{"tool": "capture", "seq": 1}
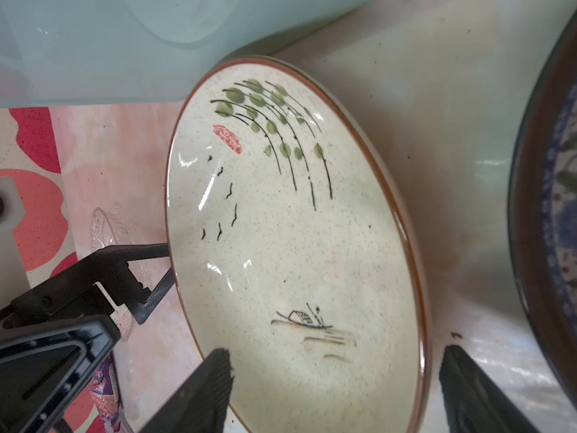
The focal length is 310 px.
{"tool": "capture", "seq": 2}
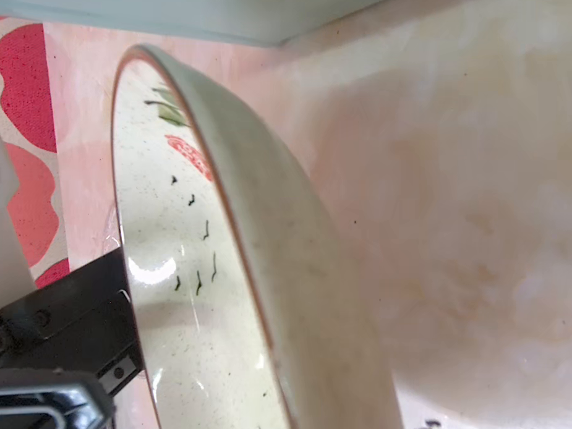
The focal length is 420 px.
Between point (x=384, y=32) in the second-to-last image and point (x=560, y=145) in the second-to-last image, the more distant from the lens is point (x=384, y=32) in the second-to-last image.
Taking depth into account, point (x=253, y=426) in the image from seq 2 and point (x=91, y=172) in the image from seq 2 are 453 mm apart.
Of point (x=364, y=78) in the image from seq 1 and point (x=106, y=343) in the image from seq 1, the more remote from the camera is point (x=106, y=343) in the image from seq 1.
